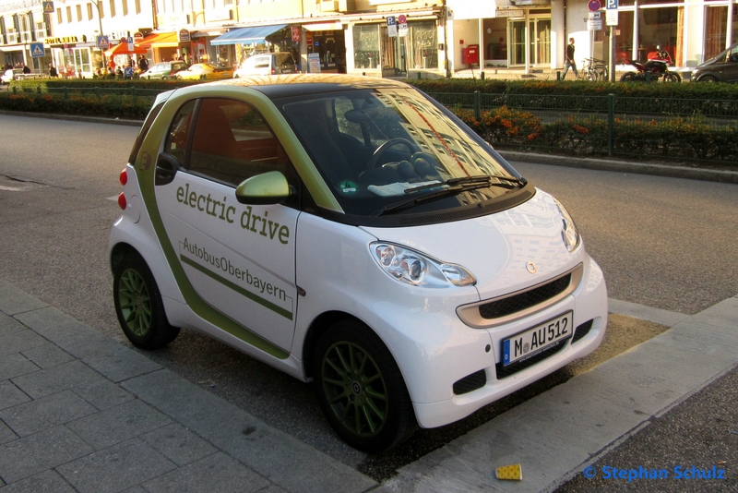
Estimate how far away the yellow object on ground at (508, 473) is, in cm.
333.4
